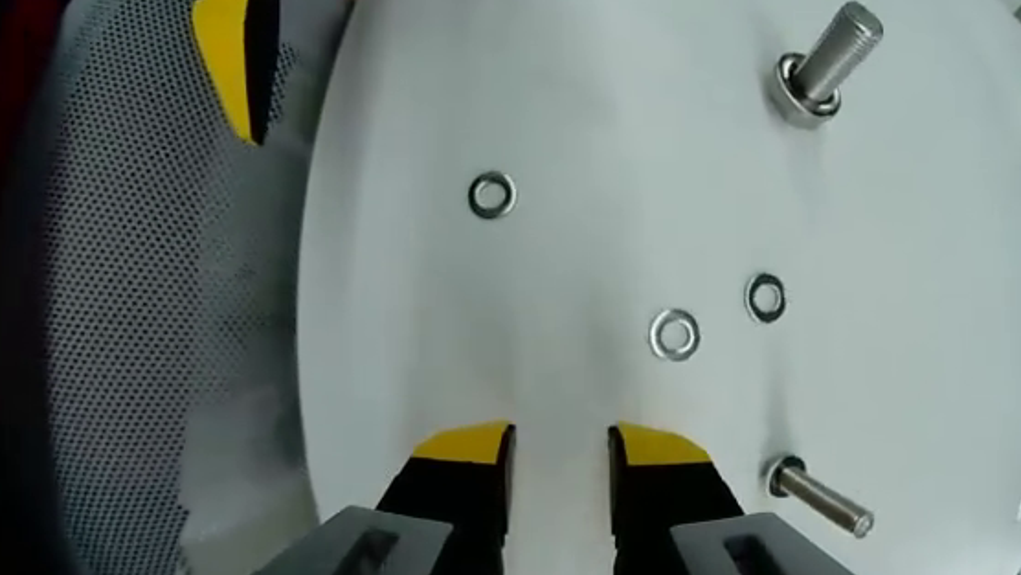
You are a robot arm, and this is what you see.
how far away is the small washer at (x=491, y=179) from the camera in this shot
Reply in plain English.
Roughly 6 inches from the viewpoint.

